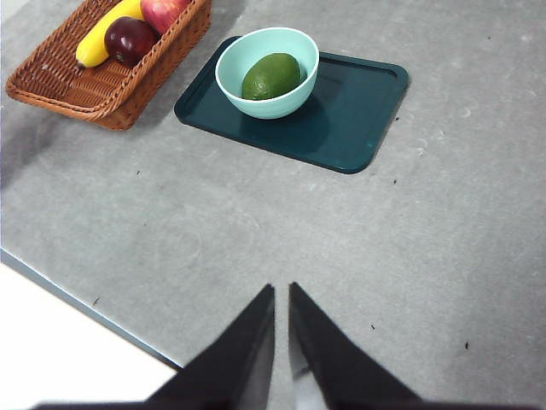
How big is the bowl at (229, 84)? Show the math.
Actual size ≈ 11.4 cm
Opposite edges: (215, 73), (316, 73)
Apparent size = 316 − 215 = 101 px
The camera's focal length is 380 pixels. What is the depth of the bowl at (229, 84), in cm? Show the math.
Depth = focal length × actual size ÷ apparent size = 380 × 11.4 ÷ 101 = 42.9 cm
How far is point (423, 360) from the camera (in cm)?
31.4
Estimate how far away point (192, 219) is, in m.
0.421
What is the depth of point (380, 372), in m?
0.074
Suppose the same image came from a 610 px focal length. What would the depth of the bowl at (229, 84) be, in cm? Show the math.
Depth = focal length × actual size ÷ apparent size = 610 × 11.4 ÷ 101 = 68.9 cm
